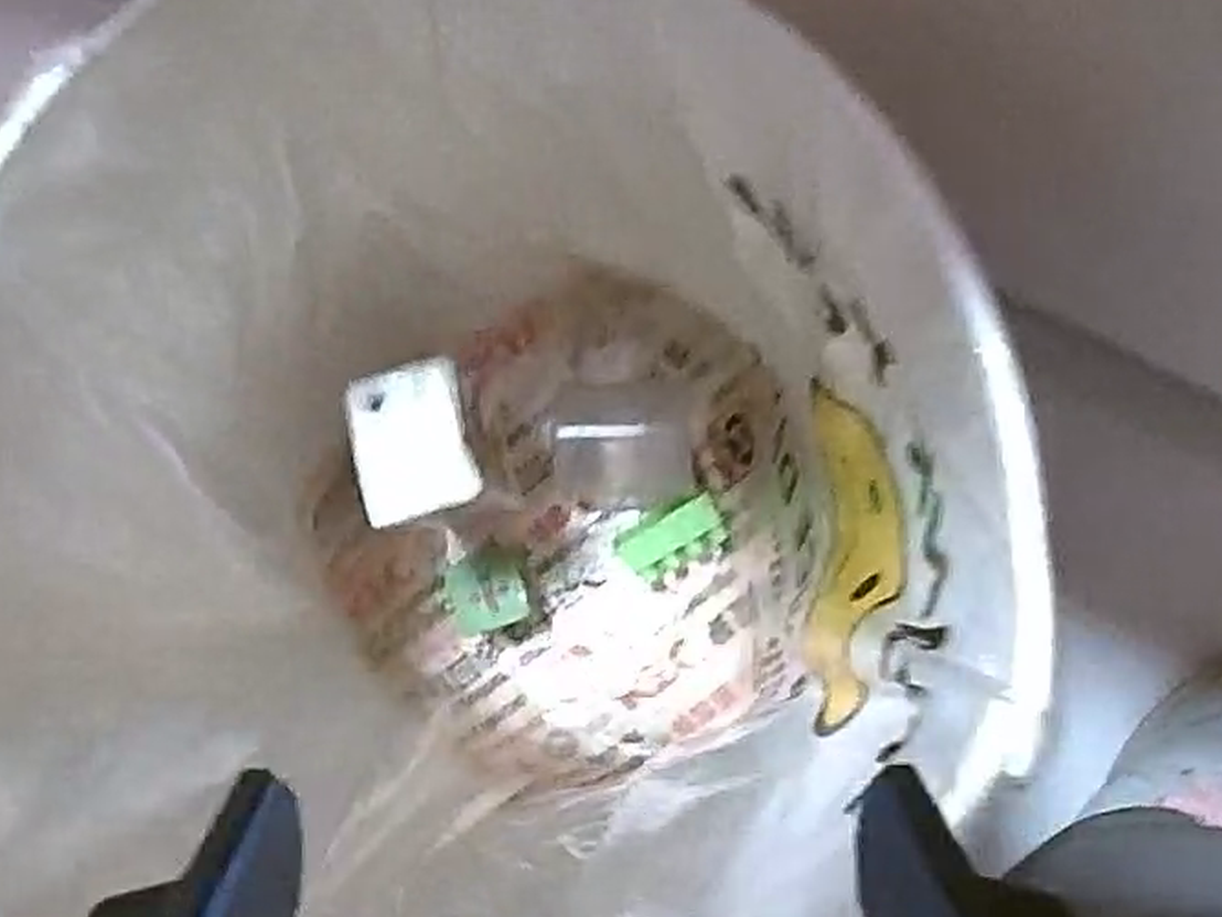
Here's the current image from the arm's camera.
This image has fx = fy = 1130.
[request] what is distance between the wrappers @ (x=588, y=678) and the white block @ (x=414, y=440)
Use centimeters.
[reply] 14.8 cm
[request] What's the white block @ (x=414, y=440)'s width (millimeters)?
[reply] 39 mm
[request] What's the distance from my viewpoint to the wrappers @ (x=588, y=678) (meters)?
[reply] 0.462 m
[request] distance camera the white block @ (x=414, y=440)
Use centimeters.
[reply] 36.1 cm
